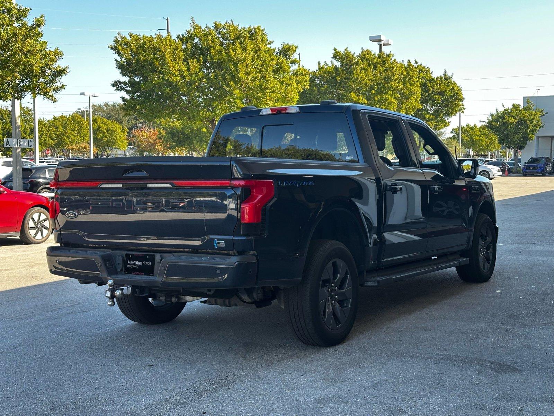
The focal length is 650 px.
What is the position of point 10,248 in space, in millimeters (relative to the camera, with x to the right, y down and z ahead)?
(-5200, 781, 12766)

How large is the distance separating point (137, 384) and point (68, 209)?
1.66 m

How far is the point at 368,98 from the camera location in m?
49.7

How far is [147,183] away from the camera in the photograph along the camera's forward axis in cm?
489

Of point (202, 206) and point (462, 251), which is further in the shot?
point (462, 251)

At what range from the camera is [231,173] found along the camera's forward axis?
4.57 m

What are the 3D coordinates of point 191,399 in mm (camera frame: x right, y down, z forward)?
(-549, 1238, 4227)

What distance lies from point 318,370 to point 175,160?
1.86 meters

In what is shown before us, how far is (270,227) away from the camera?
4.70 meters

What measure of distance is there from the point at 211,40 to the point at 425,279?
95.5 feet

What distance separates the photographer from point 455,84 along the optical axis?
6006 cm

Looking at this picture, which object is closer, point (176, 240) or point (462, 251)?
point (176, 240)

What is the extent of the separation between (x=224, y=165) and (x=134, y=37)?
3318 centimetres

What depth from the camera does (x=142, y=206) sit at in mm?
4953

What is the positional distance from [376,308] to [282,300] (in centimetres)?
204

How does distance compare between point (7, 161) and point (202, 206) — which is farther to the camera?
point (7, 161)

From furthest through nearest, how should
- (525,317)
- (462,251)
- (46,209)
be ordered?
(46,209) > (462,251) > (525,317)

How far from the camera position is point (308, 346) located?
550 cm

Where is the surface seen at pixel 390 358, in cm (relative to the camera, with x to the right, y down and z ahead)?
(88, 116, 507)

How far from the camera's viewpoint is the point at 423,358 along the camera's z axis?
505cm

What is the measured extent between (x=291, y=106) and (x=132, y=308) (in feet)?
8.07

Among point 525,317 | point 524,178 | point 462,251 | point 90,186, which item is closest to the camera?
point 90,186

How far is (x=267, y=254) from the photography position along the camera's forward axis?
4.71m
